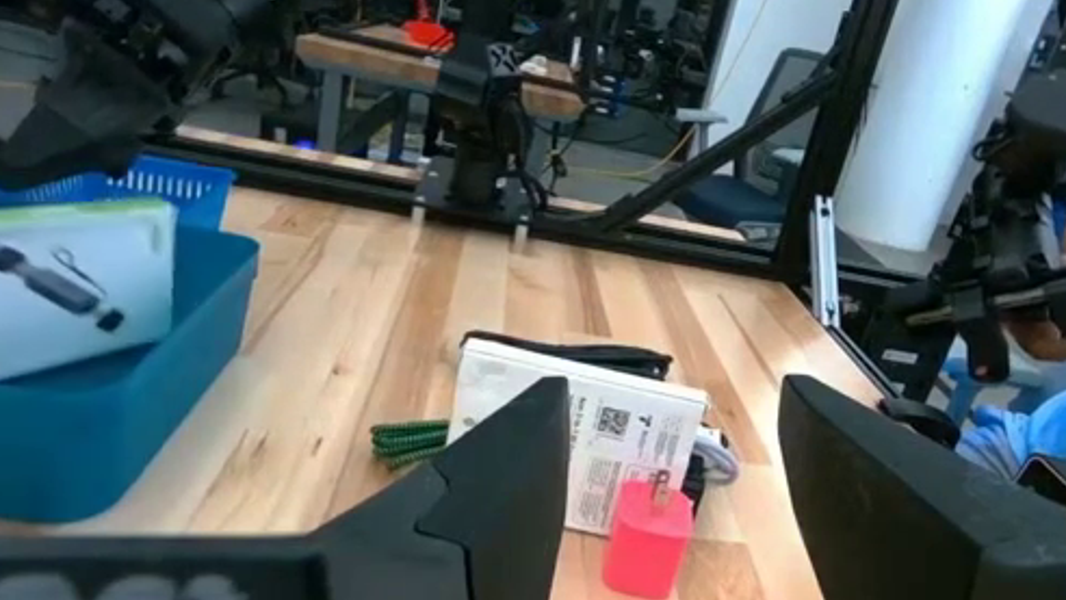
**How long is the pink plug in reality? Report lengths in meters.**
approx. 0.055 m

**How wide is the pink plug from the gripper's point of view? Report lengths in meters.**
approx. 0.035 m

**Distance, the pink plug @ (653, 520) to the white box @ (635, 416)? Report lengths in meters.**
approx. 0.048 m

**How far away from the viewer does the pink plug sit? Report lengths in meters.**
approx. 0.314 m

